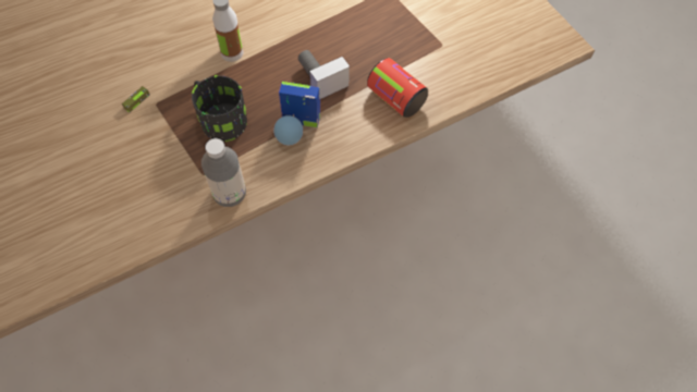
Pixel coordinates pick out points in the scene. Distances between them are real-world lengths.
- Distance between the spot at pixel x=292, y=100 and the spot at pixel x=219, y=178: 0.224 meters
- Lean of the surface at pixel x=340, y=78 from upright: 0 degrees
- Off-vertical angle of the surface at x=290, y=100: 1 degree
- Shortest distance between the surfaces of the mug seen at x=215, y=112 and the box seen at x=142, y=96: 0.108 meters
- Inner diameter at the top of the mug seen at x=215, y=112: 0.092 meters
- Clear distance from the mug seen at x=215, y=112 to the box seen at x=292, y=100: 0.069 meters
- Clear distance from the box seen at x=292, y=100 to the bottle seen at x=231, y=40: 0.173 meters
